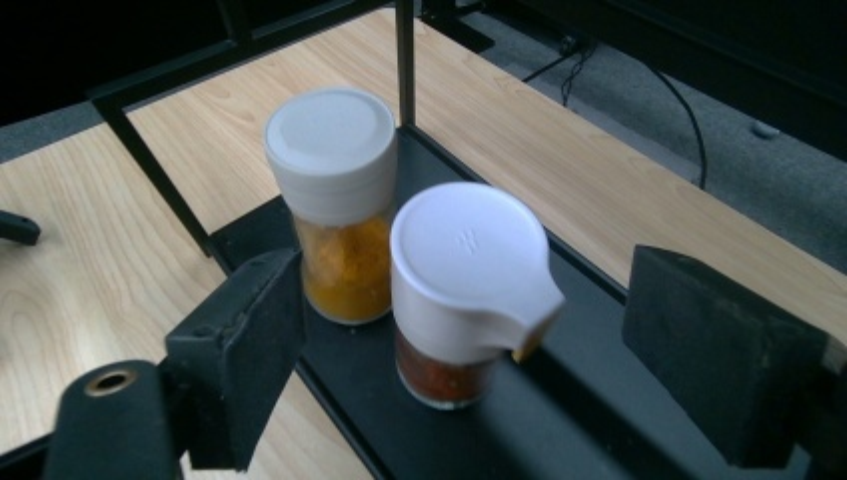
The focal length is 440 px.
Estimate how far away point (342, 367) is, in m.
0.265
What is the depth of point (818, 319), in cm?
30.4
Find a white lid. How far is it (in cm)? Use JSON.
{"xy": [330, 143], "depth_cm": 17.9}
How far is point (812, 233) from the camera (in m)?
1.139
